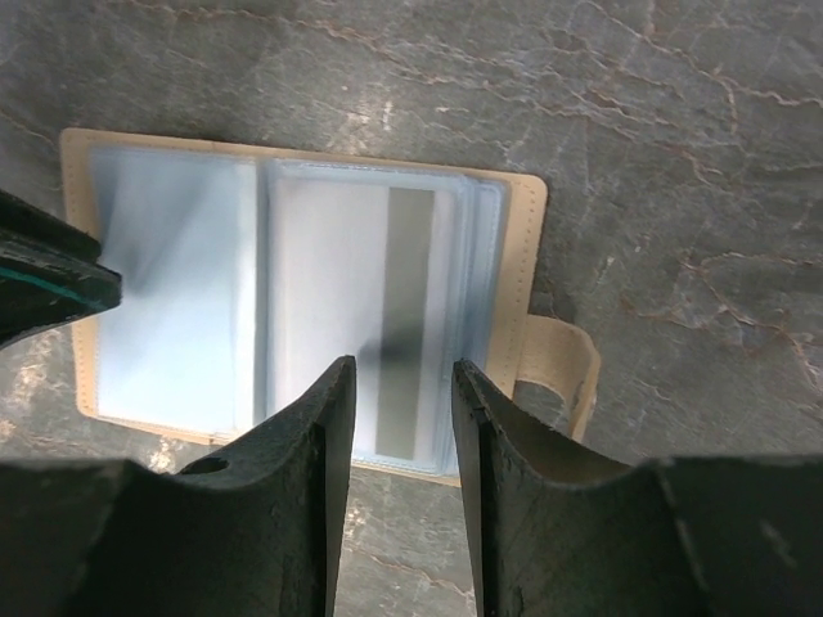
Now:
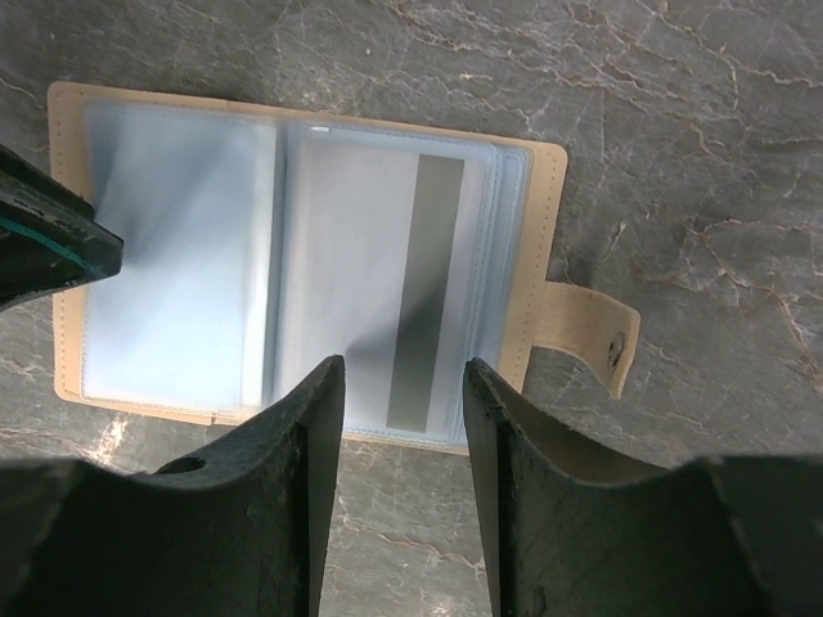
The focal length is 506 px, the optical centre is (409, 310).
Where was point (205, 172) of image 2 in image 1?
[196, 210]
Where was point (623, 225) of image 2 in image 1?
[610, 259]
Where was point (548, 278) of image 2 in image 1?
[531, 311]
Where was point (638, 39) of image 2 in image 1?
[622, 63]
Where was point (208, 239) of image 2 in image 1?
[201, 272]
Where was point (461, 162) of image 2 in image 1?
[430, 193]
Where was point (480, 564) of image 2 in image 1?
[470, 593]
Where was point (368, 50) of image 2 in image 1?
[344, 87]
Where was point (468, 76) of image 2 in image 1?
[444, 109]
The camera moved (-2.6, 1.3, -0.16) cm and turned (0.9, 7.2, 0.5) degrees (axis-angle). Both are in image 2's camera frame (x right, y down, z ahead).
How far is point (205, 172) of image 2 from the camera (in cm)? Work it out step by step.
Same point in image 1: (196, 210)
Lens distortion: small
With the camera's turn undone = (196, 210) rotated by (-0.9, -7.2, -0.5) degrees = (116, 214)
Shift in x = 116 - 205 = -89 px
Pixels from centre = 116 - 409 = -293 px
Depth = (focal length × move right - pixels from centre × move ahead) / shift = (506 × (-2.6) - (-293) × (-0.16)) / (-89) = (-1315.6 - 46.88) / (-89) = -1362.48 / (-89) = 15.3 cm
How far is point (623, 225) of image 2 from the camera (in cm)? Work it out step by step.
Same point in image 1: (610, 259)
Lens distortion: small
With the camera's turn undone = (610, 259) rotated by (-0.9, -7.2, -0.5) degrees = (539, 268)
Shift in x = 539 - 623 = -84 px
Pixels from centre = 539 - 409 = 130 px
Depth = (focal length × move right - pixels from centre × move ahead) / shift = (506 × (-2.6) - 130 × (-0.16)) / (-84) = (-1315.6 - (-20.8)) / (-84) = -1294.8 / (-84) = 15.4 cm
